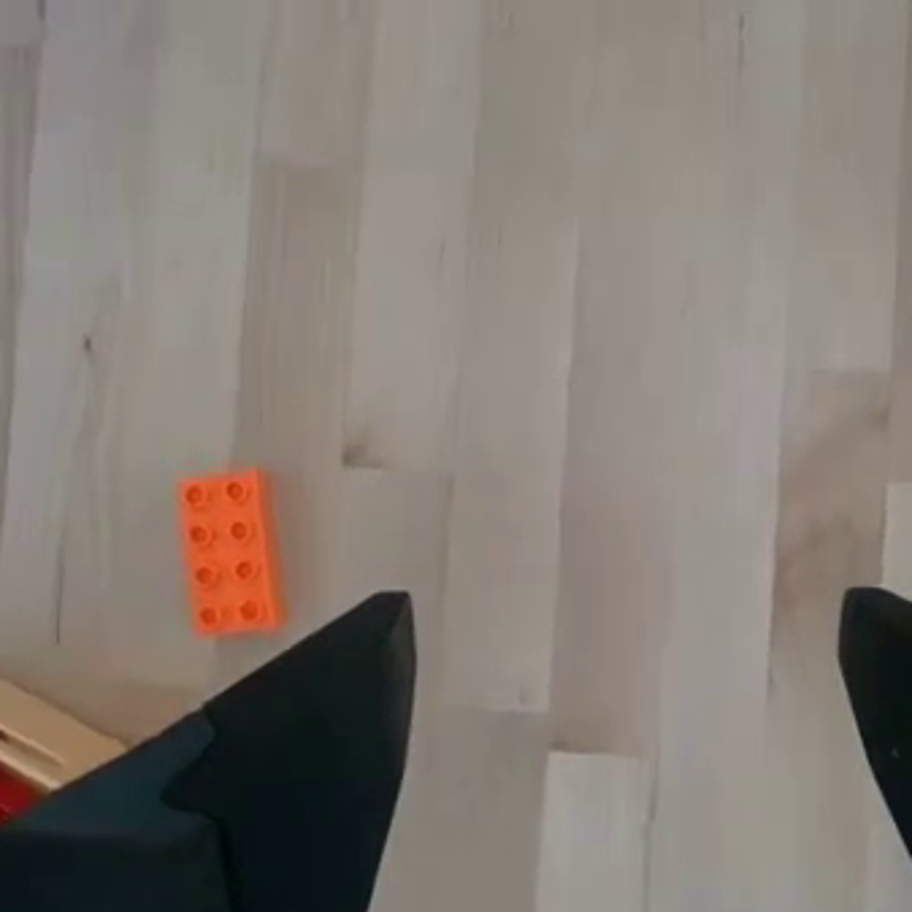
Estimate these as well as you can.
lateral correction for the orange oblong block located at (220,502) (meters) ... left 0.140
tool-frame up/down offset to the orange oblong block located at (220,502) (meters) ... down 0.073
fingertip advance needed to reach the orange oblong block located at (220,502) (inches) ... 9.1
